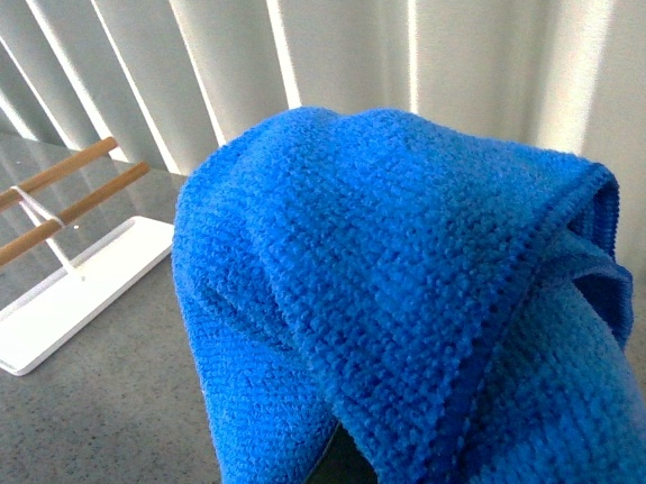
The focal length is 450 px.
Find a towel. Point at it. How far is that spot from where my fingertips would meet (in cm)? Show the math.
Where the fingertips would meet: pixel (394, 354), depth ≈ 10.0 cm
Towel: pixel (427, 317), depth ≈ 6.2 cm
Forward = object depth - fingertip depth = 6.2 - 10.0 = -3.8 cm
Right of the fingertips ≈ 0.1 cm
Down from the fingertips ≈ -1.4 cm
Distance = √(forward² + right² + down²) = √((-3.8)² + 0.1² + (-1.4)²) = 4.1 cm
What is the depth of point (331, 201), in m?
0.073
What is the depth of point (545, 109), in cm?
43.0
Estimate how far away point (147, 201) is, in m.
0.723
